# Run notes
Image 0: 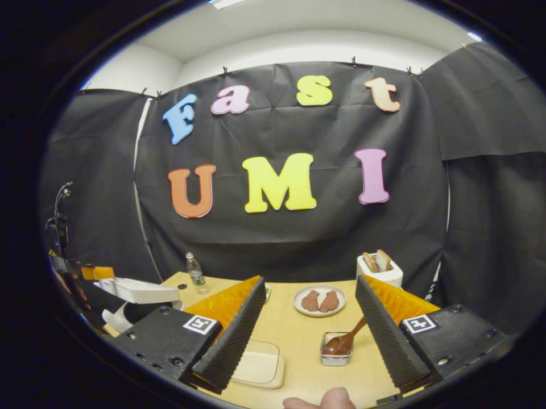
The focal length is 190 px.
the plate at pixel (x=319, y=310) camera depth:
51.1 cm
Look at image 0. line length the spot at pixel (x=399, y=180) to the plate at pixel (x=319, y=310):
78.0 cm
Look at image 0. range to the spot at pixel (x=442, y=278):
62.7 cm
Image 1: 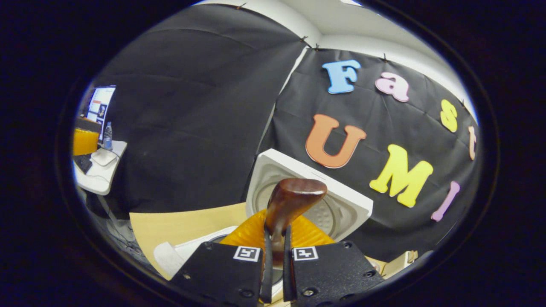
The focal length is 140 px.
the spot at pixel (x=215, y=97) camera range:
83.1 cm
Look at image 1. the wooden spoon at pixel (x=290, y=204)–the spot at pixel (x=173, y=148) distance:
99.5 cm
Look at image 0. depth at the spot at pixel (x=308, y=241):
85.6 cm
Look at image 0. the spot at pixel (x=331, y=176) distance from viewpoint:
84.1 cm
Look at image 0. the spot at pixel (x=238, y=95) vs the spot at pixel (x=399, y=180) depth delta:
12.1 cm
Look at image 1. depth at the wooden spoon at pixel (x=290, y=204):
8.0 cm
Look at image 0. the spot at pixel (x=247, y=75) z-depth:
86.3 cm
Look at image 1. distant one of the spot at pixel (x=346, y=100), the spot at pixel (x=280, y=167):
the spot at pixel (x=346, y=100)
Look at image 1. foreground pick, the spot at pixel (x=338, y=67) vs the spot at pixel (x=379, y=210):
the spot at pixel (x=379, y=210)
